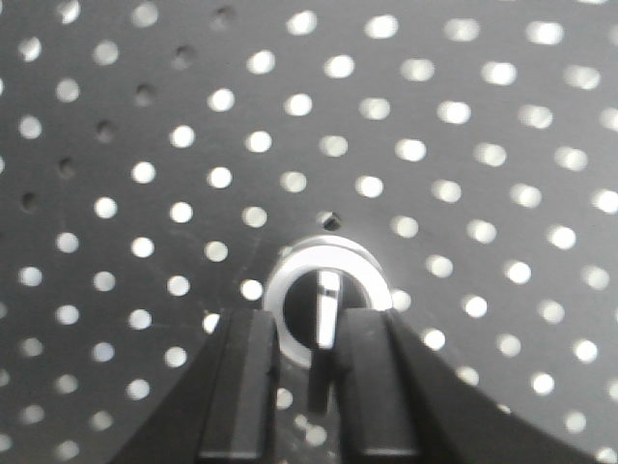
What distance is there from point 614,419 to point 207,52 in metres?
0.175

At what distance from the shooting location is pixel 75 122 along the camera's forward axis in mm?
149

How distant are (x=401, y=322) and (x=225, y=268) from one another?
0.071 meters

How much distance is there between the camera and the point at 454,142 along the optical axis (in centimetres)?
14.6

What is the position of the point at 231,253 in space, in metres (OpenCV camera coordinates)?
(-0.025, 0.012, 0.155)

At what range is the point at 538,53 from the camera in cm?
14.1

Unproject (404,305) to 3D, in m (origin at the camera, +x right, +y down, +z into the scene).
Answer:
(0.031, 0.029, 0.157)

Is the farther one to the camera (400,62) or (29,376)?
(29,376)

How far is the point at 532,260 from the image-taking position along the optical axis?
151mm

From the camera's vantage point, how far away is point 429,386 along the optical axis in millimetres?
79

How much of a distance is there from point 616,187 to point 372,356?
0.105 metres

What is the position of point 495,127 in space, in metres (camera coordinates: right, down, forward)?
(0.057, -0.027, 0.145)

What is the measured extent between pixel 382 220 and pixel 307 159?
0.031 m

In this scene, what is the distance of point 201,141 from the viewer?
0.485ft

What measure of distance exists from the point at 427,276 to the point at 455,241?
0.014 meters

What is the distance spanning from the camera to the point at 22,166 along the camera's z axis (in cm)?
15.4

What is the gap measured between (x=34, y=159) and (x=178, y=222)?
1.94 inches

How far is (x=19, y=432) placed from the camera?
0.164 m

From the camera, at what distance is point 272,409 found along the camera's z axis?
0.088 meters
